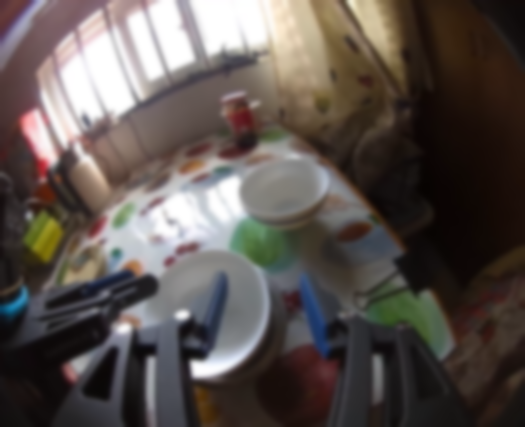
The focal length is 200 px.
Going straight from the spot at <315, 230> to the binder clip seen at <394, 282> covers 11.9 centimeters.
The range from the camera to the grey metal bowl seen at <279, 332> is 14.1 centimeters.
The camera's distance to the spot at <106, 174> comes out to 62.0 centimeters.
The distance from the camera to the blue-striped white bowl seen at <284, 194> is 27.2 centimeters.
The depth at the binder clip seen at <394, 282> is 17.5 centimeters.
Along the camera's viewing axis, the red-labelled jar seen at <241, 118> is 43.2 centimeters out.
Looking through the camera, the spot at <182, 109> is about 58.4 centimeters away.
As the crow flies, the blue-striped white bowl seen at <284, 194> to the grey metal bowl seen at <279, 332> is 18.2 centimeters.
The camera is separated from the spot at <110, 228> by 40.0 centimeters.
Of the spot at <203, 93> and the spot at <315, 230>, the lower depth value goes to the spot at <315, 230>.
